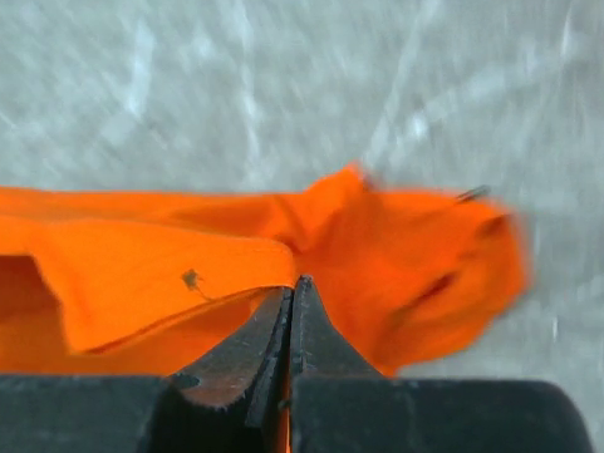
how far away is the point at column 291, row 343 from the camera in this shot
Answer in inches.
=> About 3.9 in
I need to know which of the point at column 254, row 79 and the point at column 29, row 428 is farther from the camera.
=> The point at column 254, row 79
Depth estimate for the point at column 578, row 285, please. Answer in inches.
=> About 13.7 in
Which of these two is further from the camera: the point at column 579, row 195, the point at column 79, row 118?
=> The point at column 79, row 118
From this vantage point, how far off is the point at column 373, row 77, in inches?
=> About 16.8 in
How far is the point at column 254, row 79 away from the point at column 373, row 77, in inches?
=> About 4.3 in
